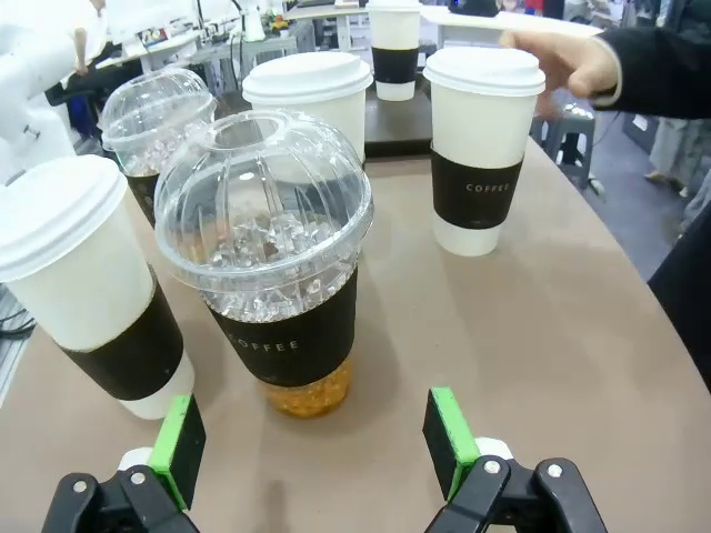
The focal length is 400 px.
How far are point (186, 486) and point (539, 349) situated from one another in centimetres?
23.1

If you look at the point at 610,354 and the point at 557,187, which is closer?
the point at 610,354

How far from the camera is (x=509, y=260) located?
32.0 centimetres

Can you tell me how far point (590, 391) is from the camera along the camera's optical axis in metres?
0.215

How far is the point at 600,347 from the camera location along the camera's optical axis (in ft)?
0.767

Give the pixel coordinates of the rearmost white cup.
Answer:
[482,143]

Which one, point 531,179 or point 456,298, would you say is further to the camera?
point 531,179

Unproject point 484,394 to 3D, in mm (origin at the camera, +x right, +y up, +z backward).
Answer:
(86, -73, -238)

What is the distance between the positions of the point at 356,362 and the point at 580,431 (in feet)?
0.512

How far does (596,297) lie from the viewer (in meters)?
0.264

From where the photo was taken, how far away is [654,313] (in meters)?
0.235

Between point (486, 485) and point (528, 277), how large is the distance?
0.247m

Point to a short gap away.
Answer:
[317,450]

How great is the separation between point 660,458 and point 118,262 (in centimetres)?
30.0

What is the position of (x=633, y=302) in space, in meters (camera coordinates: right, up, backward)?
(0.213, -0.018, -0.249)

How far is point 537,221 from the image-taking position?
0.346m

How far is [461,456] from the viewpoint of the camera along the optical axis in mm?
99

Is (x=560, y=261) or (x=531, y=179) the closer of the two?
(x=560, y=261)

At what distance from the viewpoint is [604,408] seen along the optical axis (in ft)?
0.667
